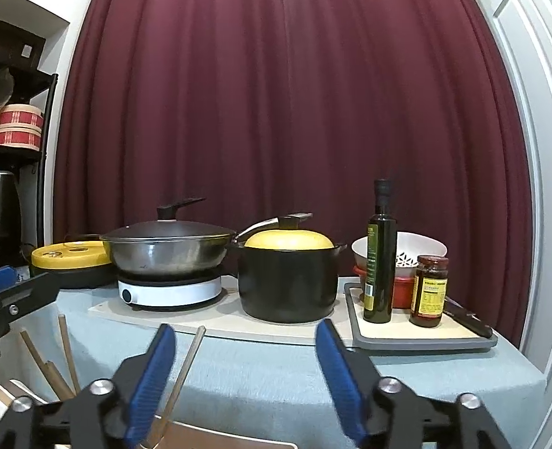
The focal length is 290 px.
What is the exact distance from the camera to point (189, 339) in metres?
0.49

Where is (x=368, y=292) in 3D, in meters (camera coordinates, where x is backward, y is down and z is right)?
(-0.521, 0.123, 0.176)

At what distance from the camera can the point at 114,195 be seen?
1017 millimetres

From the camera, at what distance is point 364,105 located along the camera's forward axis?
862 mm

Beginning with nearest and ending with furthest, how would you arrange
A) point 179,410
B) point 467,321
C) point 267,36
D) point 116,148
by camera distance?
point 179,410, point 467,321, point 267,36, point 116,148

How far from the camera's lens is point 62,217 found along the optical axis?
3.149ft

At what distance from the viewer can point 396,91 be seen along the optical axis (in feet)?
2.72

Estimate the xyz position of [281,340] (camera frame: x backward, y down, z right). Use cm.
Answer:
(-48.3, 20.2, 1.3)

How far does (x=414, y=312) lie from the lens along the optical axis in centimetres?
48.7

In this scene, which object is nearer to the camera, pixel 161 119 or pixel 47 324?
pixel 47 324

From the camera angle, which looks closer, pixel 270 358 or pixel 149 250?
pixel 270 358

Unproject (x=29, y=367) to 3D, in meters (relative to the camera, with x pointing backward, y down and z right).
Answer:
(-0.457, 0.339, -0.603)

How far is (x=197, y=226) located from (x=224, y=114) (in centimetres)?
48.8

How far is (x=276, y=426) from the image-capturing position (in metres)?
0.36

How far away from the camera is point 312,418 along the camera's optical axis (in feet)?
1.16

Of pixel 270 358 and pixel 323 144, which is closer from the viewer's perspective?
pixel 270 358

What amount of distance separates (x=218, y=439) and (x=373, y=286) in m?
0.40

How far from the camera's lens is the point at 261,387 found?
1.284 ft

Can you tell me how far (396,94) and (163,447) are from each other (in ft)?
3.39

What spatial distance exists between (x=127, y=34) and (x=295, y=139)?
93.8 centimetres

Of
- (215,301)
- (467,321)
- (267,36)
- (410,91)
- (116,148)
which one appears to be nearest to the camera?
(467,321)

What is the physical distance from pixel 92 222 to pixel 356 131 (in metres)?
1.04

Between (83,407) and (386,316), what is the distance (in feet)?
1.75
